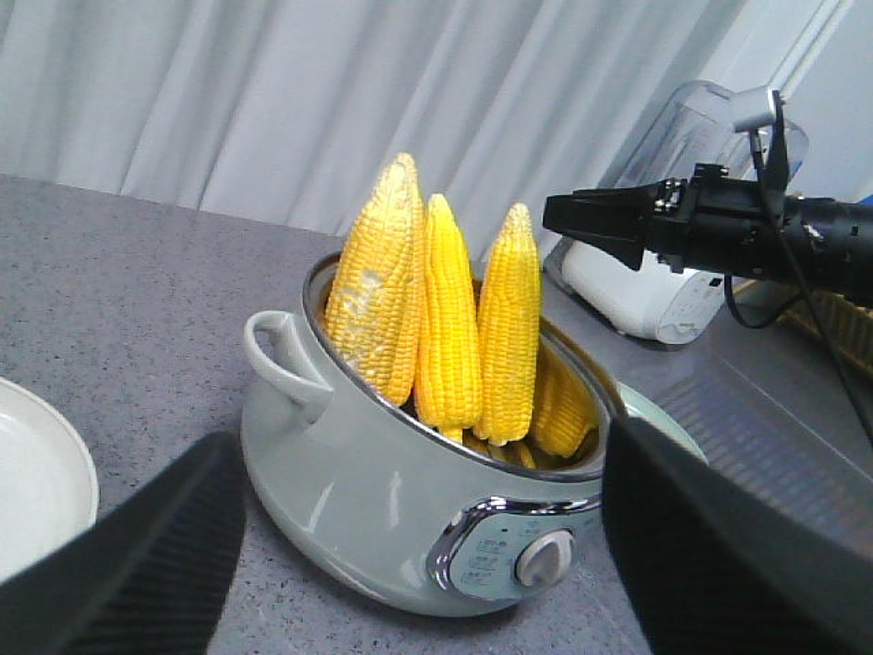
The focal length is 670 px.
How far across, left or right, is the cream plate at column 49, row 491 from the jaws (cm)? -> Left: 20 cm
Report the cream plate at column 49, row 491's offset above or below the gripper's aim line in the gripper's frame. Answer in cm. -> Down: 16 cm
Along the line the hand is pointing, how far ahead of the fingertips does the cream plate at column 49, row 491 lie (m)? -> 0.20 m
